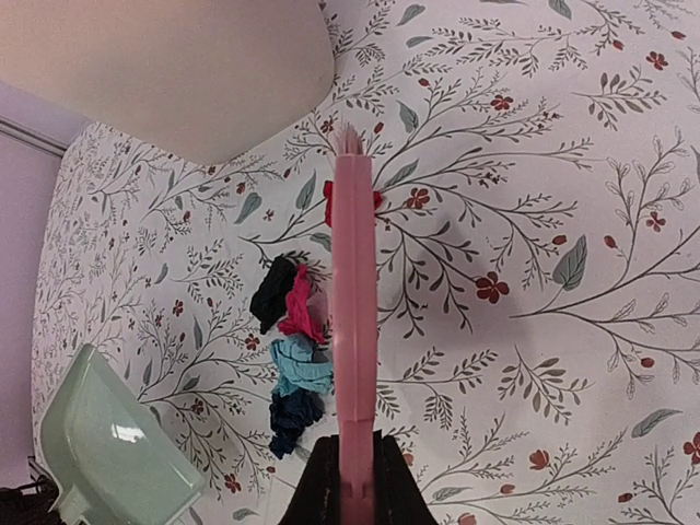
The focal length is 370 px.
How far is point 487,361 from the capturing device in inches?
7.73

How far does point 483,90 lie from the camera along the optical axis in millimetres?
232

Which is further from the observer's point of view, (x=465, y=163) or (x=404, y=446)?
(x=465, y=163)

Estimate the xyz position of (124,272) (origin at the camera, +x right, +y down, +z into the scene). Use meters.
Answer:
(-0.276, 0.015, 0.395)

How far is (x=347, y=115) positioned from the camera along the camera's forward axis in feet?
0.93

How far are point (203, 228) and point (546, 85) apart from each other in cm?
31.2

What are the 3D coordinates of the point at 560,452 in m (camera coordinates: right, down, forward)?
(0.115, 0.105, 0.164)

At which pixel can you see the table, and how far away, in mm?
(547,164), 203 mm

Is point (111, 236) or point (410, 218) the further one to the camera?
point (111, 236)

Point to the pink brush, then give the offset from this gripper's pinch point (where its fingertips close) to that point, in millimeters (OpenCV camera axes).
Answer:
(356,307), offset (0, -43, -17)

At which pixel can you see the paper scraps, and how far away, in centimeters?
(290, 350), 23.3 centimeters

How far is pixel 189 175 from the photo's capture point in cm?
36.7

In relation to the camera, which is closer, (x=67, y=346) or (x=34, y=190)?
(x=67, y=346)

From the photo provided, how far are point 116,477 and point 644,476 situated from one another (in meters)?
0.37

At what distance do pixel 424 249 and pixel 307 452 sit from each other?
6.25 inches

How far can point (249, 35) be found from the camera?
203mm

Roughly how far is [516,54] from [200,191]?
31.0 cm

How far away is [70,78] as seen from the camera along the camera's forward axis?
181 mm

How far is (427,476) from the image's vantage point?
195 mm

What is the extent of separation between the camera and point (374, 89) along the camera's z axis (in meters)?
0.28
